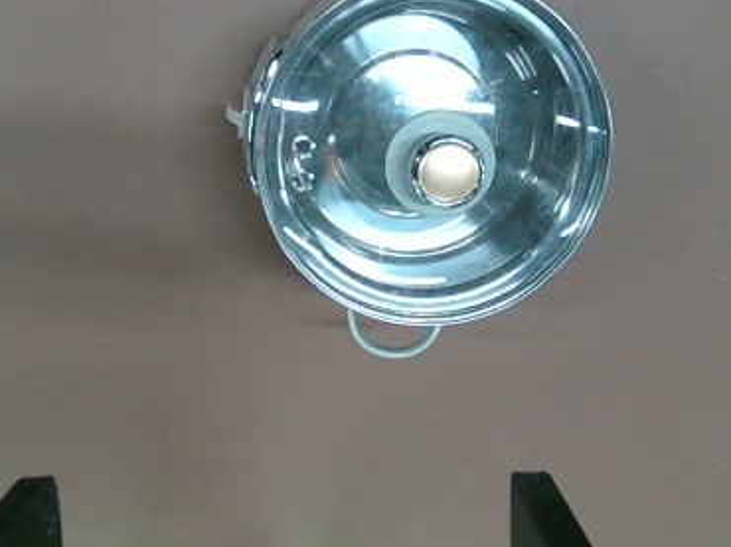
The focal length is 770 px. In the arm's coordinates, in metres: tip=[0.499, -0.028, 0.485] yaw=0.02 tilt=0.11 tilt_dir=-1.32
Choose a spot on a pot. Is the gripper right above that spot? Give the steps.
Pot: at (425, 121)
Spot straight below the gripper: (301, 174)
Gap right in the picture ≈ 0.078 m
Gap up in the picture ≈ 0.041 m
Picture right, in the arm's axes = (cos(yaw), sin(yaw)) = (cos(0.02), sin(0.02)) = (1.000, 0.020)
Picture up, in the arm's axes = (-sin(yaw), cos(yaw)) = (-0.020, 1.000)
Move = gap right × picture right + gap up × picture up = 0.078 × (1.000, 0.020) + 0.041 × (-0.020, 1.000) = (0.077, 0.043) m
New position = tip + move = (0.499, -0.028) + (0.077, 0.043) = (0.576, 0.015) m
Length of the move = √(0.077² + 0.043²) = 0.088 m
Lined up (within 0.02 m)? 0.088 ≥ 0.02, so no
